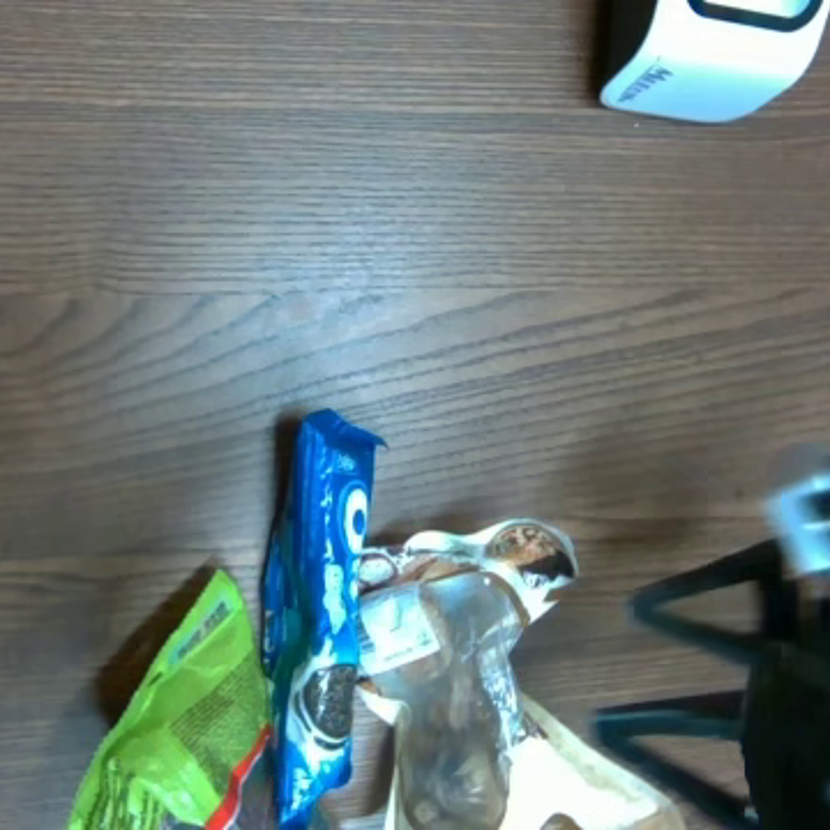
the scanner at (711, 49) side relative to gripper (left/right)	Right.
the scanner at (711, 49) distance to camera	0.348 m.
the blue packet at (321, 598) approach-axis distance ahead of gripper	0.192 m.
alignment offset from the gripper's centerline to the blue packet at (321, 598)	0.009 m to the left, then 0.146 m down.
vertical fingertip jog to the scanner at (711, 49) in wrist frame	0.074 m up.
